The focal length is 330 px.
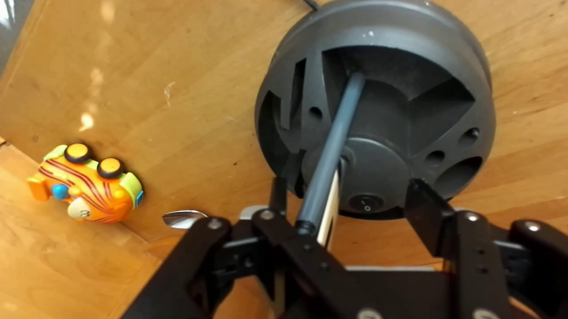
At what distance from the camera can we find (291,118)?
0.21 meters

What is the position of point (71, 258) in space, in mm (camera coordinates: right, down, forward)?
(-313, 142, 475)

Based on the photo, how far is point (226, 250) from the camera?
0.11 metres

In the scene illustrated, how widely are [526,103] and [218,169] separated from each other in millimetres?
294

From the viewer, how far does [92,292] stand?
19.00 inches

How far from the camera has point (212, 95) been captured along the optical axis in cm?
30.7

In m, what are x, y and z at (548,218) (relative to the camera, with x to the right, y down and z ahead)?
(0.240, 0.052, 0.298)

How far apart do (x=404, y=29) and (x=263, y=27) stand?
0.369 ft

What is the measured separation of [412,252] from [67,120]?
44.1cm

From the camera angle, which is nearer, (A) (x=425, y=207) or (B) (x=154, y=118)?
(A) (x=425, y=207)

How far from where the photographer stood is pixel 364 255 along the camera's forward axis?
16.38 inches

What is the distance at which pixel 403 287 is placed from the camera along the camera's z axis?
0.09 metres

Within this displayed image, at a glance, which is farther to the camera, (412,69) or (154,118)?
(154,118)

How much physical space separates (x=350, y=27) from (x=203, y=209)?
334 millimetres

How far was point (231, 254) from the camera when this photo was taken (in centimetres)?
11.3

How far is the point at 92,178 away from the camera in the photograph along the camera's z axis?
1.307ft

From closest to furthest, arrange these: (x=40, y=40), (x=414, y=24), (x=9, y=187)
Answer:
1. (x=414, y=24)
2. (x=40, y=40)
3. (x=9, y=187)
